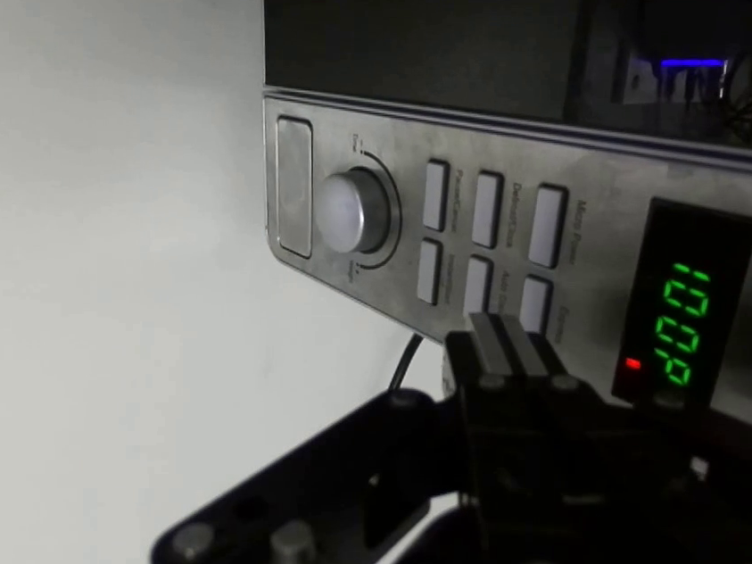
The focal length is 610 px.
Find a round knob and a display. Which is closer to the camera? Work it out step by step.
Round knob: at (351, 212), depth ≈ 22.2 cm
Display: at (686, 309), depth ≈ 14.8 cm
Comparison: 14.8 < 22.2
Closer: display
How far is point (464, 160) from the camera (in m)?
0.191
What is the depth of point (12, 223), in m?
0.236
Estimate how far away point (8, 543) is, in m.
0.273
